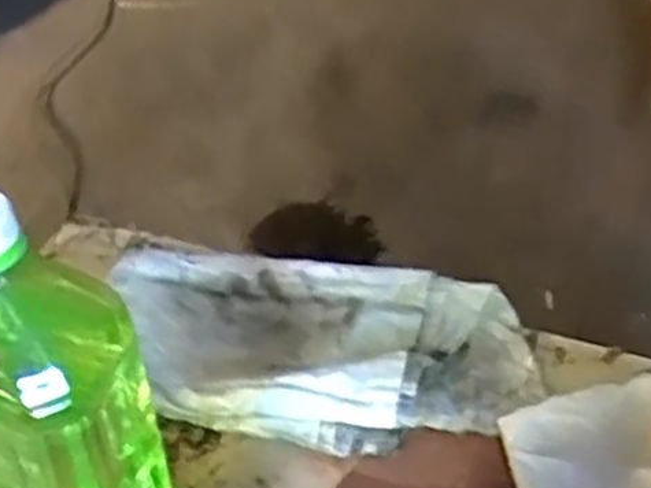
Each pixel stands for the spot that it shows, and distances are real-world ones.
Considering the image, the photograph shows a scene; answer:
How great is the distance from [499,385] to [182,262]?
0.717 ft

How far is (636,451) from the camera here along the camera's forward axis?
1.628 feet

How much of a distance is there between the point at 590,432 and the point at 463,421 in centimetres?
6.9

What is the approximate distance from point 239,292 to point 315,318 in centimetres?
5.4

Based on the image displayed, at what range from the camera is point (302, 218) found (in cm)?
187.1

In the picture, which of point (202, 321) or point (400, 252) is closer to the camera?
point (202, 321)

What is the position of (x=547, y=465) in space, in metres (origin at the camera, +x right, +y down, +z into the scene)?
(0.117, 0.116, 0.503)

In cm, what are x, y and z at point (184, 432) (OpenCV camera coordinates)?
(-8.0, 10.7, 53.6)

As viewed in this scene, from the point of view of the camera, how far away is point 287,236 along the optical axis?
184.5cm

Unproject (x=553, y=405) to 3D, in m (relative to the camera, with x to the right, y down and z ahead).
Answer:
(0.125, 0.089, 0.527)

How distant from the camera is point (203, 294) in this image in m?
0.600

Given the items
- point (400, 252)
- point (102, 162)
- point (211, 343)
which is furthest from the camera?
point (400, 252)

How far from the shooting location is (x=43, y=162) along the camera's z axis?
2.010 metres

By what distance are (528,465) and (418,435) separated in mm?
62

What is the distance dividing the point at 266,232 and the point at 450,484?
4.358 feet

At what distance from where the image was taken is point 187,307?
1.927ft

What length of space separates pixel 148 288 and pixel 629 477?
30.0 cm

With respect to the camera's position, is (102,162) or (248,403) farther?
(102,162)

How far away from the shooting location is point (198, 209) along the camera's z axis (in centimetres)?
194.2

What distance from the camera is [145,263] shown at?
618 mm

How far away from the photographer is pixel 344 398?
528 mm

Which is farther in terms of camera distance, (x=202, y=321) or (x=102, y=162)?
(x=102, y=162)

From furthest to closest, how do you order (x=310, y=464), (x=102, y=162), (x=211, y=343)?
(x=102, y=162) → (x=211, y=343) → (x=310, y=464)
